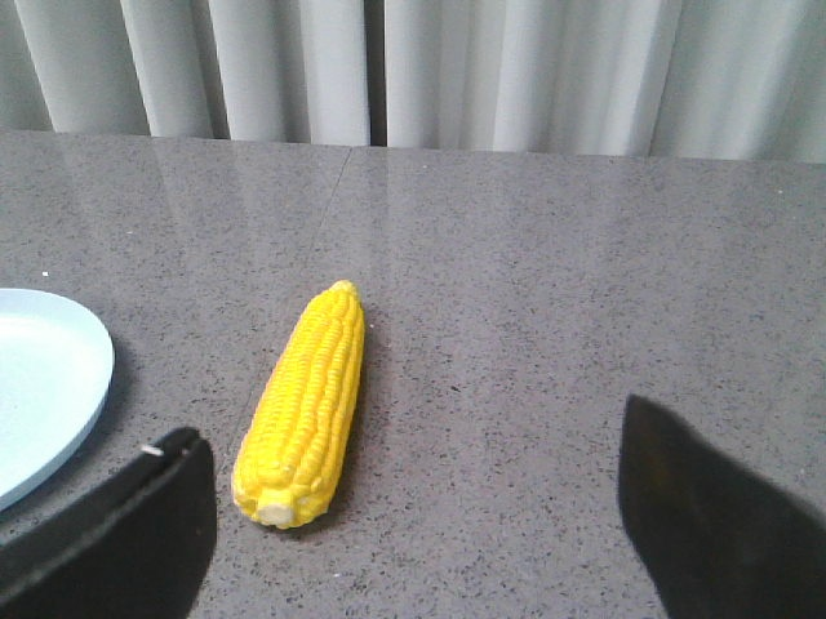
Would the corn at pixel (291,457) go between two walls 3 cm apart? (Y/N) N
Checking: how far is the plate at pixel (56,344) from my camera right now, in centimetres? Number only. 40.9
